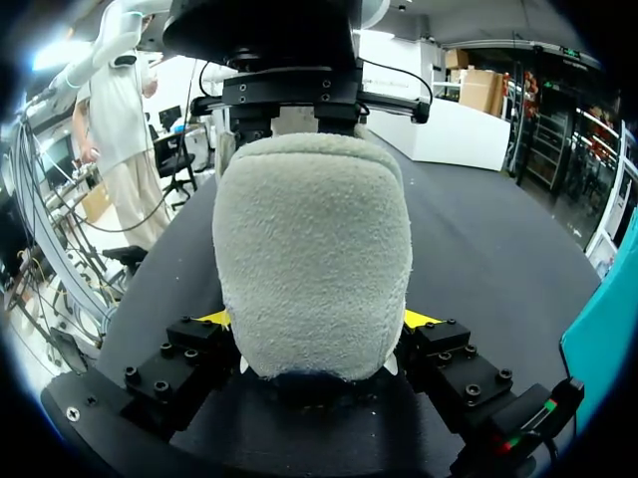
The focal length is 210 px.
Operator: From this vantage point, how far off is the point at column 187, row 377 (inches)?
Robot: That's 1.8 inches.
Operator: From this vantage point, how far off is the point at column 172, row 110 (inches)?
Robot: That's 123.2 inches.
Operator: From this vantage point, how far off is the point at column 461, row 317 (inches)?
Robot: That's 4.8 inches.
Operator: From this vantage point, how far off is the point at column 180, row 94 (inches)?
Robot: That's 118.1 inches.
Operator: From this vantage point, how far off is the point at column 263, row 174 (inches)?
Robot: That's 2.1 inches.
